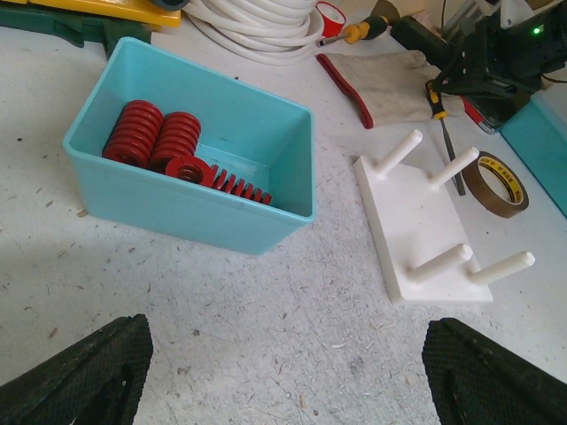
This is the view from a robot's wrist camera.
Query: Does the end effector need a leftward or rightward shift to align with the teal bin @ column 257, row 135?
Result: left
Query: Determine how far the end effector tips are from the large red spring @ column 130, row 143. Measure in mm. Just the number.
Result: 191
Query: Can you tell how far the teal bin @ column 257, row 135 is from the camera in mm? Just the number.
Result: 287
